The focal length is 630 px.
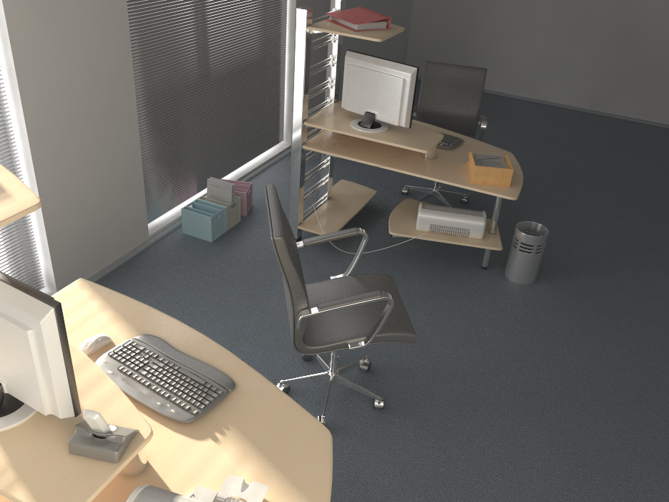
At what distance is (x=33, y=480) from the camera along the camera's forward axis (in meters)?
1.62

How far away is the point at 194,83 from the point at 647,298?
3.39 metres

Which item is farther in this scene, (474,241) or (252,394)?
(474,241)

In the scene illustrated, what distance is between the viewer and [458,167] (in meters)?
3.94

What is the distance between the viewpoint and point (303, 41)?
12.3ft

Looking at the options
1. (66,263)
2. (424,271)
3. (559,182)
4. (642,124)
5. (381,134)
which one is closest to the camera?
(66,263)

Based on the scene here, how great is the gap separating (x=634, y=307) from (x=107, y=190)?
11.1 ft

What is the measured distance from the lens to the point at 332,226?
4.42 metres

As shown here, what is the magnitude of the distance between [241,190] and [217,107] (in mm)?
651

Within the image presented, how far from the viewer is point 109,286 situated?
12.7ft

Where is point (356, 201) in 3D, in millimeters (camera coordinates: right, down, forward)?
(167, -372, 4780)

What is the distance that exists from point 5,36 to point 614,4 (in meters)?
6.35

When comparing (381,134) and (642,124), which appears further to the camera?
(642,124)

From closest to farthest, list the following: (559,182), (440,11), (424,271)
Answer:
(424,271), (559,182), (440,11)

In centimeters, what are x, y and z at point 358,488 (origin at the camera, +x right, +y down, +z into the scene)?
(10, 102, 273)

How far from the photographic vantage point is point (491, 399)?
3253 mm

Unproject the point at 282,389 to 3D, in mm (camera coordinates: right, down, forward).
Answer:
(-255, 687, 3148)

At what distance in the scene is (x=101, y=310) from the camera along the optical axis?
2.48m

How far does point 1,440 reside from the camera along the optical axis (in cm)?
172

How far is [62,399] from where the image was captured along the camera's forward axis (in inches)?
66.8

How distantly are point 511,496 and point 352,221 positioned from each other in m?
2.50

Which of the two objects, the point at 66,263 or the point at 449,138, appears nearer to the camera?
the point at 66,263

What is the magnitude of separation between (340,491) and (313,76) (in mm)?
4159
